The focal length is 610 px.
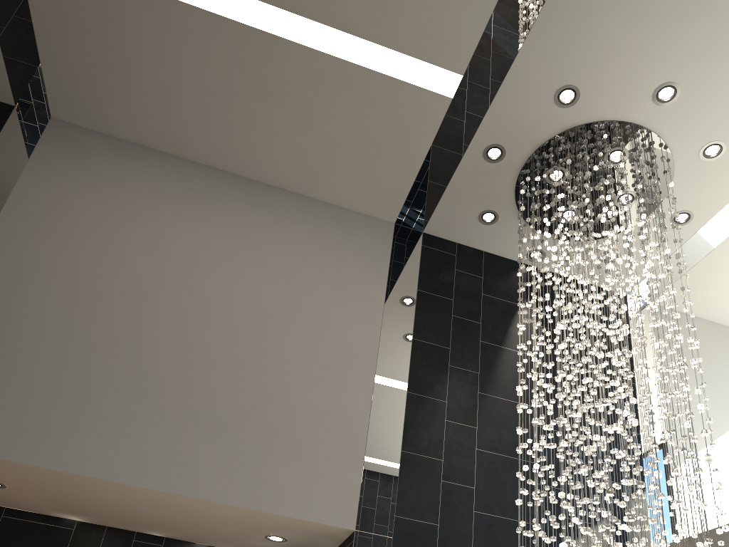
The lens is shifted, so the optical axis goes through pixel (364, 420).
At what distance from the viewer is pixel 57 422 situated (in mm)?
4332

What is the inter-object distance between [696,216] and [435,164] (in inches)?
95.2

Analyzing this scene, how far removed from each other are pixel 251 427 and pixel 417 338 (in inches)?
69.3

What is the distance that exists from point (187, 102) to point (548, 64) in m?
2.89

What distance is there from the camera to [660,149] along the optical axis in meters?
4.98

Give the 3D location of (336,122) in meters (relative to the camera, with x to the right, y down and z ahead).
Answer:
(-0.23, -2.49, 5.12)

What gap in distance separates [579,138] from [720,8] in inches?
47.1

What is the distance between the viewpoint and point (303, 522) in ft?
15.1

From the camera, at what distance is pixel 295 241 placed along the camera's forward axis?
5610 millimetres

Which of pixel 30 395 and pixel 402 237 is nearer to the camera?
pixel 30 395

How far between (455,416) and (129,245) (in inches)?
122

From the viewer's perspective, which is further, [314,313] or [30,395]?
[314,313]

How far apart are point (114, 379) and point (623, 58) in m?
4.37

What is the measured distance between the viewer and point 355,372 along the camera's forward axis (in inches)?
205

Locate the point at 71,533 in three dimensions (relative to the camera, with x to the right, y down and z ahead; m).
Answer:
(-2.51, 0.96, 5.26)

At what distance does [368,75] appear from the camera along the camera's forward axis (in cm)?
473

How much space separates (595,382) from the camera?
178 inches

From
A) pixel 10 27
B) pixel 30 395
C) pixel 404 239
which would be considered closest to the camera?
pixel 30 395

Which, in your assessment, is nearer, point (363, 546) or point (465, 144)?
point (363, 546)

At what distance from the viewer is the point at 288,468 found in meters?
4.68

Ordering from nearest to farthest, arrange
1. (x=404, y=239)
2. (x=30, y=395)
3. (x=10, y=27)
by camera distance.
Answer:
(x=30, y=395) → (x=10, y=27) → (x=404, y=239)

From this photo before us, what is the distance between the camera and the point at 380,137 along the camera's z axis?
5.20m

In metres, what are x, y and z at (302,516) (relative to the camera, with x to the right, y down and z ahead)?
(-0.46, 0.70, 4.55)
